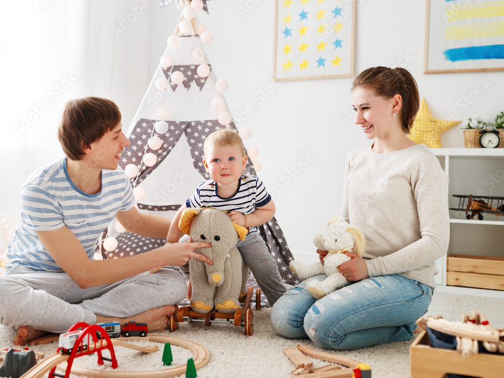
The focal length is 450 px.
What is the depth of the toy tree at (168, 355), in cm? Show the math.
Opposite edges: (167, 342), (167, 365)
Actual size ≈ 6.4 cm
Size in the image = 365 - 342 = 23 px
Distance from the camera = focal length × actual size / size in the image = 450 × 6.4 / 23 = 125.2 cm
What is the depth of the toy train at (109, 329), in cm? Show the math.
Opposite edges: (58, 343), (146, 324)
Actual size ≈ 27.0 cm
Size in the image = √((146 - 58)² + (343 - 324)²) = 90 px
Distance from the camera = focal length × actual size / size in the image = 450 × 27.0 / 90 = 135.0 cm
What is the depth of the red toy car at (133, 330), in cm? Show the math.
Opposite edges: (122, 329), (148, 328)
Actual size ≈ 8.2 cm
Size in the image = √((148 - 122)² + (329 - 328)²) = 26 px
Distance from the camera = focal length × actual size / size in the image = 450 × 8.2 / 26 = 141.9 cm
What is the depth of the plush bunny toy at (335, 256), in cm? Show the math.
Opposite edges: (306, 288), (363, 232)
Actual size ≈ 26.7 cm
Size in the image = √((363 - 306)² + (288 - 232)²) = 80 px
Distance from the camera = focal length × actual size / size in the image = 450 × 26.7 / 80 = 150.2 cm
